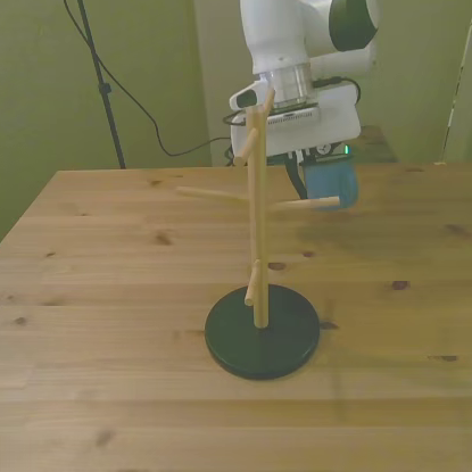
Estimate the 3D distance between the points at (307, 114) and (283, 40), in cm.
11.4
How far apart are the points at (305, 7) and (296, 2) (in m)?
0.055
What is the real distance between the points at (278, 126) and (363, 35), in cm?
18.0
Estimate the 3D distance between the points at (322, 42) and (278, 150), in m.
0.175
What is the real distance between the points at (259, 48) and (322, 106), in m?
0.124
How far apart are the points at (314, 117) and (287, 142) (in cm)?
5.5
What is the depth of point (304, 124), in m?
0.675
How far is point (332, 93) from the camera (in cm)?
65.8
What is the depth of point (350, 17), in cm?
63.3
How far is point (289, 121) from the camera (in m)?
0.678
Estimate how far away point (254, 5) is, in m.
0.612
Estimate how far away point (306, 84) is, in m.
0.645
